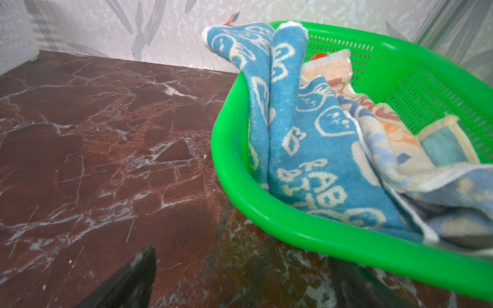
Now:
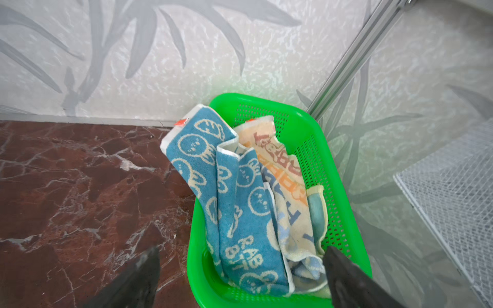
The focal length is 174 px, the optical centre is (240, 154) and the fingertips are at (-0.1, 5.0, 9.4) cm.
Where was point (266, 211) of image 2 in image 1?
[348, 131]
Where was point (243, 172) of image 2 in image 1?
[306, 100]
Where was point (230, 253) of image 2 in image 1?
[286, 175]
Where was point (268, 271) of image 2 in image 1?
[362, 208]
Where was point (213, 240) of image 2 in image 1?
[259, 145]
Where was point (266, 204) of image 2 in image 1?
[348, 123]
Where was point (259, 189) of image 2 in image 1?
[334, 109]
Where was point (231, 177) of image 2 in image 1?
[293, 55]
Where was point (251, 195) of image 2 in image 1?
[321, 118]
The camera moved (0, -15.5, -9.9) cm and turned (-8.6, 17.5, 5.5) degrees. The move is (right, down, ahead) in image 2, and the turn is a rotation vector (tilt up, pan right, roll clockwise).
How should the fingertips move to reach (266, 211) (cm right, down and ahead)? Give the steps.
Match in image 1: (348, 131)
Lens distortion: small
Without the rotation = (348, 131) rotated by (8.6, -17.5, -5.5) degrees = (283, 101)
Disparity in y = 101 - 211 = -110 px
Pixels from centre = 101 - 154 = -53 px
Depth = (focal length · move down - pixels from centre · move ahead) / disparity = (174 · (-15.5) - (-53) · (-9.9)) / (-110) = (-2697 - 524.7) / (-110) = -3221.7 / (-110) = 29.3 cm
Right of the camera ≈ 4.4 cm
Down from the camera ≈ 9.0 cm
From the fingertips = (right, down, depth) - fingertips = (4.4, 9.0, 29.3) - (-0.1, 5.0, 9.4) = (4.5, 4.0, 19.9) cm
Between the fingers? no
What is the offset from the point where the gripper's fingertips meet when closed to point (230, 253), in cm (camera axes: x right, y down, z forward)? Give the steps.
Match in image 1: (286, 175)
Lens distortion: small
Without the rotation = (286, 175) rotated by (8.6, -17.5, -5.5) degrees = (232, 147)
Disparity in y = 147 - 253 = -106 px
Pixels from centre = 147 - 154 = -7 px
Depth = (focal length · move down - pixels from centre · move ahead) / disparity = (174 · (-15.5) - (-7) · (-9.9)) / (-106) = (-2697 - 69.3) / (-106) = -2766.3 / (-106) = 26.1 cm
Right of the camera ≈ -1.4 cm
Down from the camera ≈ 13.8 cm
From the fingertips = (right, down, depth) - fingertips = (-1.4, 13.8, 26.1) - (-0.1, 5.0, 9.4) = (-1.3, 8.8, 16.7) cm
Between the fingers? no
